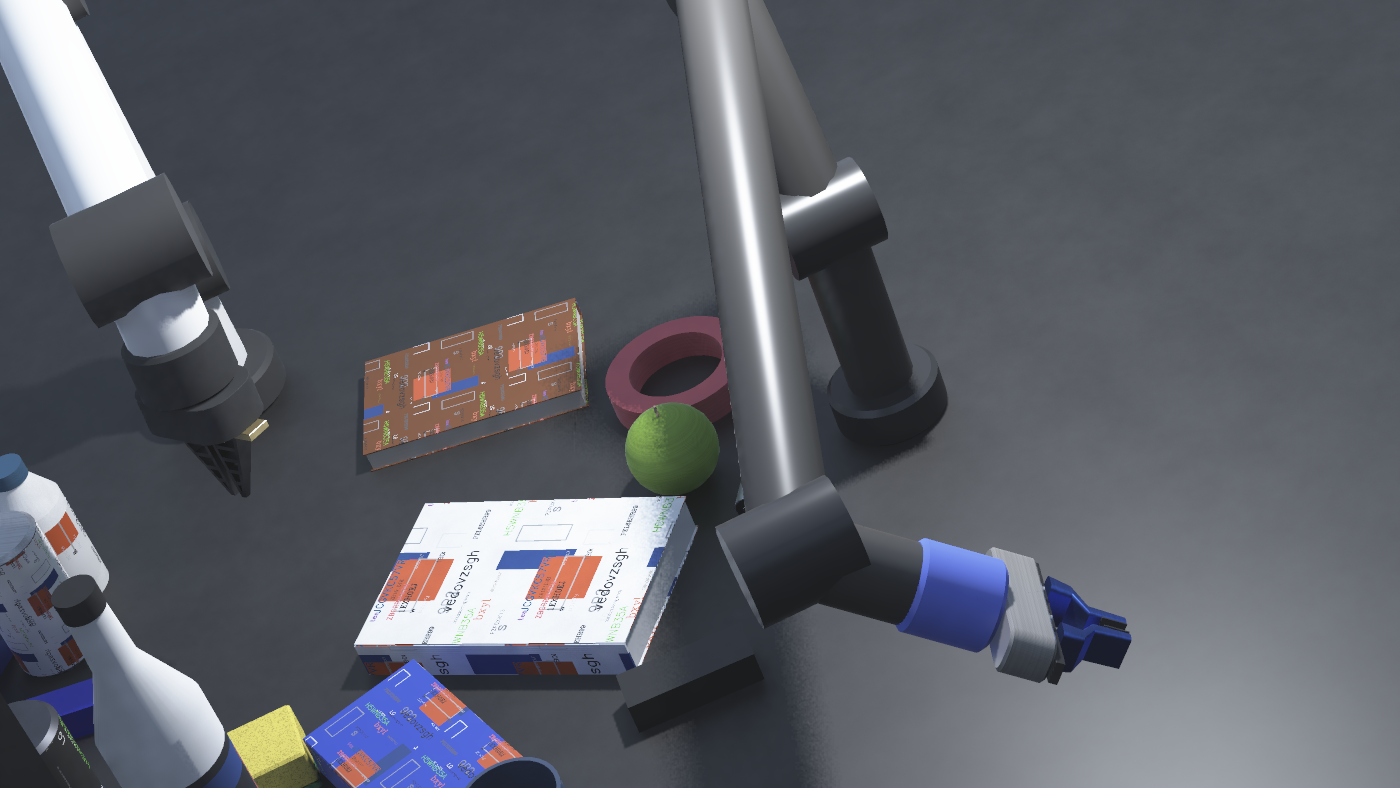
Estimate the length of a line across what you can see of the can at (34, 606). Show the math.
True size ≈ 13.3 cm
Endpoints: (16, 511), (48, 676)
Apparent size = √((48 - 16)² + (676 - 511)²) = 168 px
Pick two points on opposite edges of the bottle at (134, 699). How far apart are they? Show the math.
True size ≈ 6.3 cm
Endpoints: (94, 723), (180, 672)
Apparent size = √((180 - 94)² + (723 - 672)²) = 100 px
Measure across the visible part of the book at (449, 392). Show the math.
True size ≈ 18.6 cm
Endpoints: (364, 418), (584, 351)
Apparent size = √((584 - 364)² + (418 - 351)²) = 230 px
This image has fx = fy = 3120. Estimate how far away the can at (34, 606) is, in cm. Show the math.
Depth = focal length · true size / apparent size = 3120 · 13.3 / 168 = 247.0 cm
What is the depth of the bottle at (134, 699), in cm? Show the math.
Depth = focal length · true size / apparent size = 3120 · 6.3 / 100 = 196.6 cm
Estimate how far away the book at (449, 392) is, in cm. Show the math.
Depth = focal length · true size / apparent size = 3120 · 18.6 / 230 = 252.3 cm
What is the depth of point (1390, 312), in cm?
223.5
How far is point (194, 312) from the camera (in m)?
2.199
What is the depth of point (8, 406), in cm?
271.3
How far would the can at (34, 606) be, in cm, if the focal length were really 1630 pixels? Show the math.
Depth = focal length · true size / apparent size = 1630 · 13.3 / 168 = 129.0 cm
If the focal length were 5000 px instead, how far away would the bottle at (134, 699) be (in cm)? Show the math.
Depth = focal length · true size / apparent size = 5000 · 6.3 / 100 = 315.0 cm
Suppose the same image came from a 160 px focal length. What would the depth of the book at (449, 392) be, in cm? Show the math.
Depth = focal length · true size / apparent size = 160 · 18.6 / 230 = 12.9 cm
